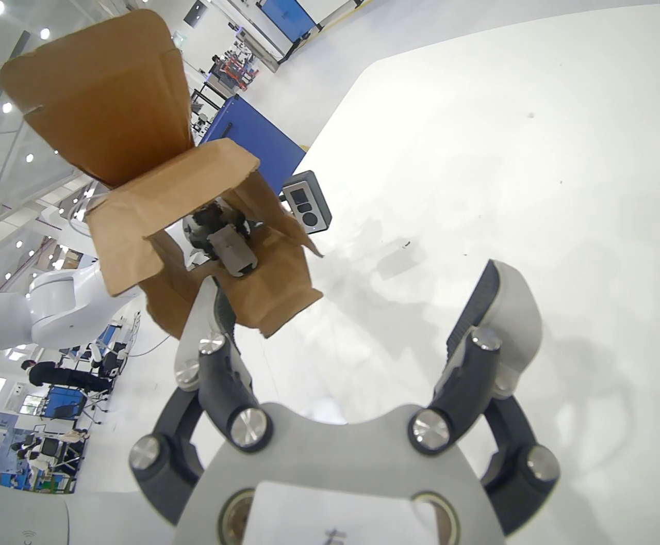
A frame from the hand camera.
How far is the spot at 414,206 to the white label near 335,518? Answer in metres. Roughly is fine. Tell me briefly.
About 0.3 m, straight-line.
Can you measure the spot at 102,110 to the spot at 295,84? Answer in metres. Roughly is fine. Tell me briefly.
Roughly 4.7 m.
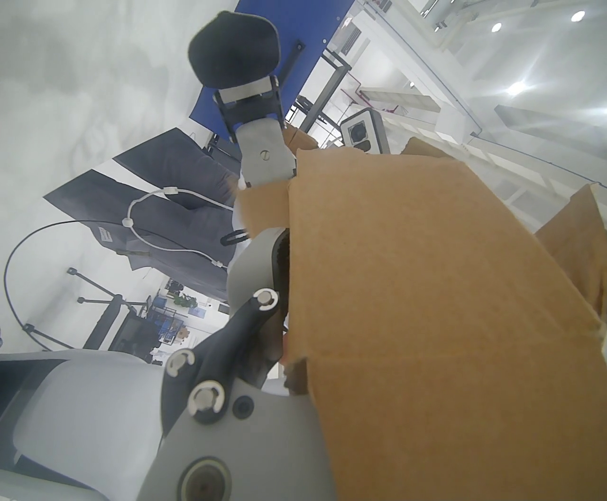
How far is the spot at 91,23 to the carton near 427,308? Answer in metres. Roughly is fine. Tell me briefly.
About 0.3 m, straight-line.
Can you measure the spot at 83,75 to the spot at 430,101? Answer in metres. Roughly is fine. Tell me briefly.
Roughly 7.4 m.
